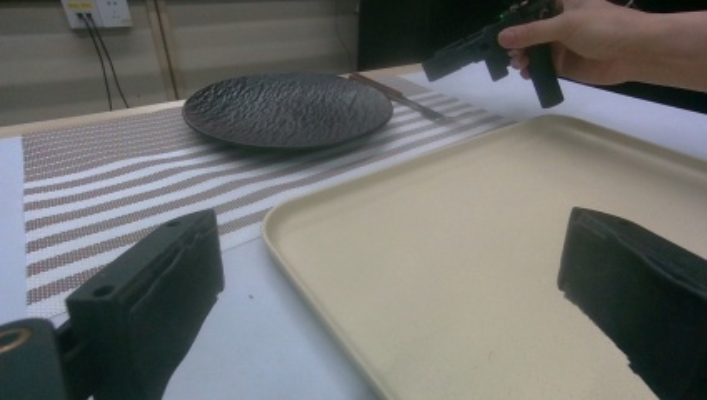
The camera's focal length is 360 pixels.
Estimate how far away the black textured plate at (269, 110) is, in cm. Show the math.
Physical size ≈ 20.2 cm
Edge pixels: (184, 110), (391, 110)
Size in pixels = 391 - 184 = 207 px
Distance = focal length * physical size / size in pixels = 360 * 20.2 / 207 = 35.1 cm
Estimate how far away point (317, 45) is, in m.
1.69
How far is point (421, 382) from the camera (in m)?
0.16
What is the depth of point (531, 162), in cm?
33.0
